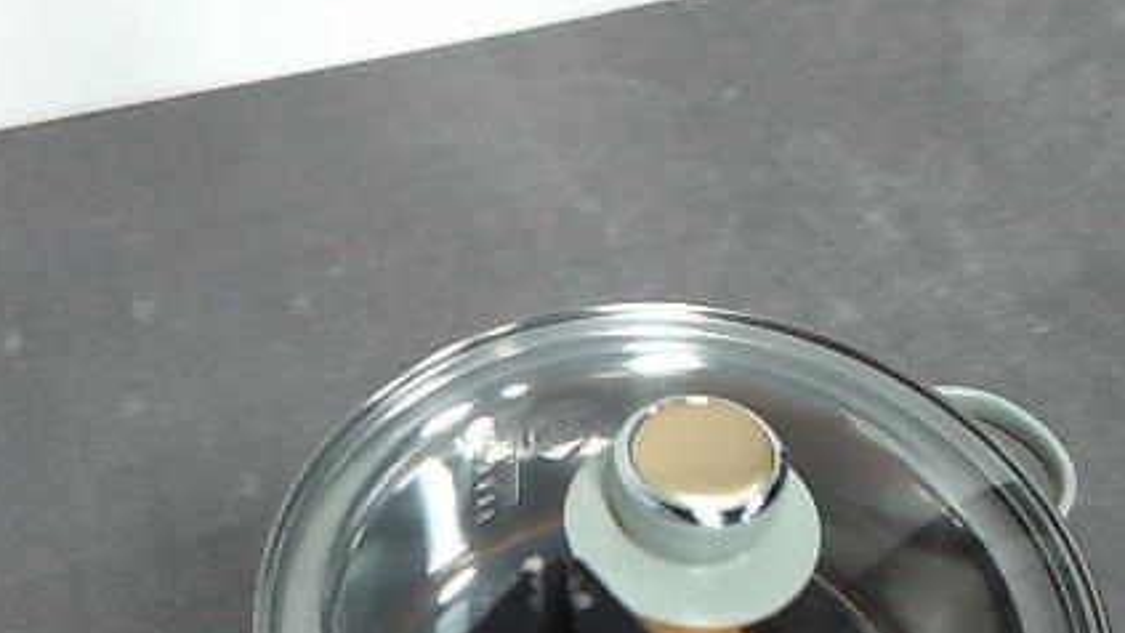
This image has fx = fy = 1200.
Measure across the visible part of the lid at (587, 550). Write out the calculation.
Real span ≈ 24.2 cm
Opposite edges: (279, 530), (1088, 584)
Span in pixels = √((1088 - 279)² + (584 - 530)²) = 811 px
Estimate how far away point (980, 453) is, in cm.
39.4
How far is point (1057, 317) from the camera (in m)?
0.650
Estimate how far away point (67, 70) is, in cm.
74.4
